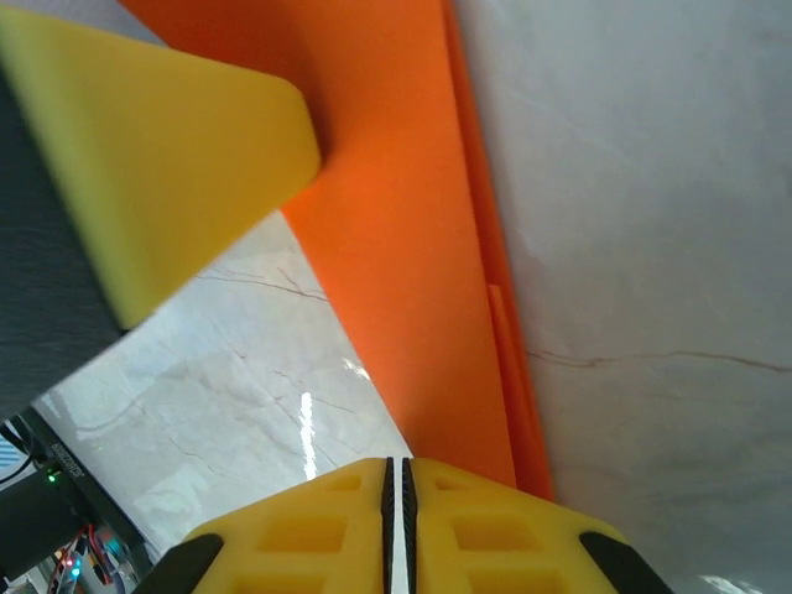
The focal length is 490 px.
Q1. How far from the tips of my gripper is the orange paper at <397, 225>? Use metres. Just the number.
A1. 0.05

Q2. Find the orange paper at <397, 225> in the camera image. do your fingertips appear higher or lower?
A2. lower

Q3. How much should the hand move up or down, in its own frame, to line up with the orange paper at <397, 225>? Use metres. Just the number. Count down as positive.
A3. -0.05

